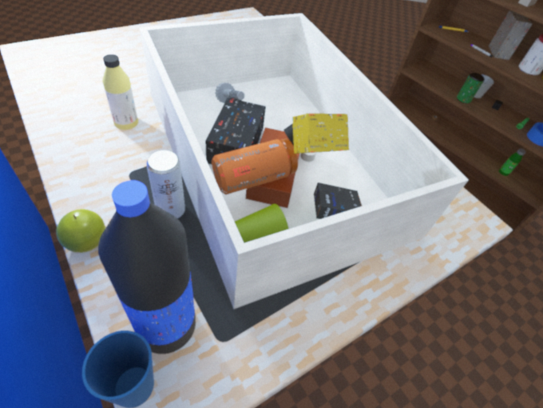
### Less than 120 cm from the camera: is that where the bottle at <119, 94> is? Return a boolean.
True

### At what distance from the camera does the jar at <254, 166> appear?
63.8 cm.

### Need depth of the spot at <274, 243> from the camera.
47.9 cm.

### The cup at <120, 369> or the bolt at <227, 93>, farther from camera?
The bolt.

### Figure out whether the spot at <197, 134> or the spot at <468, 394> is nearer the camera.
The spot at <197, 134>.

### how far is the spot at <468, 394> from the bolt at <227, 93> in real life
130.4 cm.

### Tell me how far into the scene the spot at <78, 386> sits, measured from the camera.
95.6 cm.

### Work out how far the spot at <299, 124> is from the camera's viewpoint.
60.8 cm.

